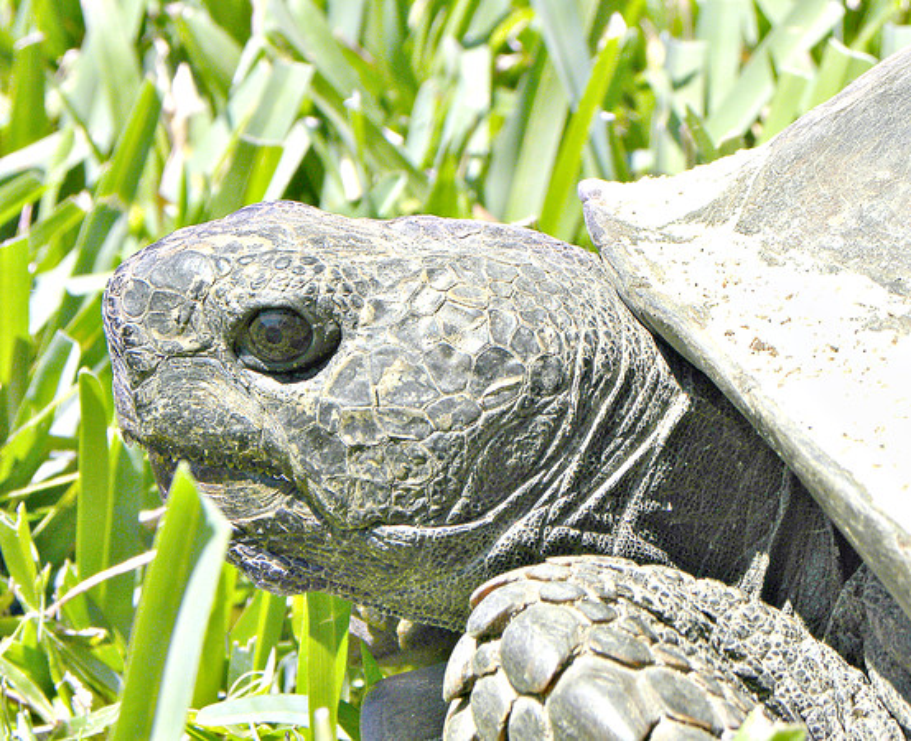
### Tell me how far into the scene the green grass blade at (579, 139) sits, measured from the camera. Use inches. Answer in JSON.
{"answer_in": 8.5}

